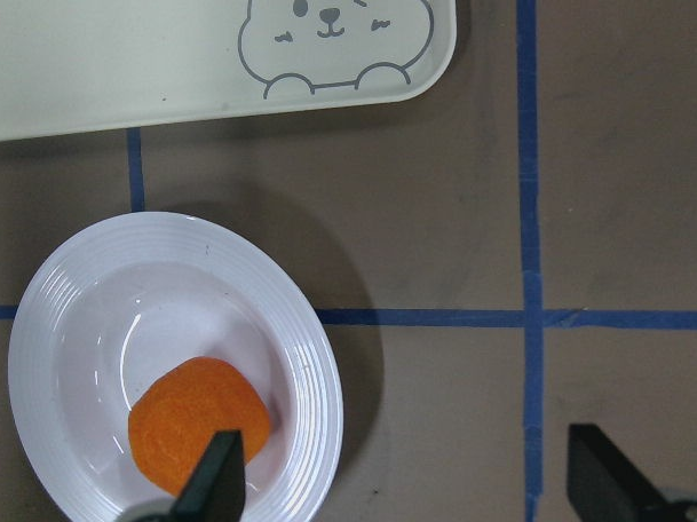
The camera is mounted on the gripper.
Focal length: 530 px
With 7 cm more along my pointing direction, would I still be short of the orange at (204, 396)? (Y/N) Y.
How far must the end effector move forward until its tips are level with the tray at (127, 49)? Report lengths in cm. The tray at (127, 49): 19 cm.
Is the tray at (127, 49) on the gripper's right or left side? Looks like left.
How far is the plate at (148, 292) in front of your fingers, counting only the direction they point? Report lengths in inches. Still 7 in.
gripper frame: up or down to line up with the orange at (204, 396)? It's down.
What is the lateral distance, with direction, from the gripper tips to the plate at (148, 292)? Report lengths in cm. About 14 cm left, I think.
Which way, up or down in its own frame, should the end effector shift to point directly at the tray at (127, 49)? Move up.
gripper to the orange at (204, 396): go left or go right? It's left for the orange at (204, 396).
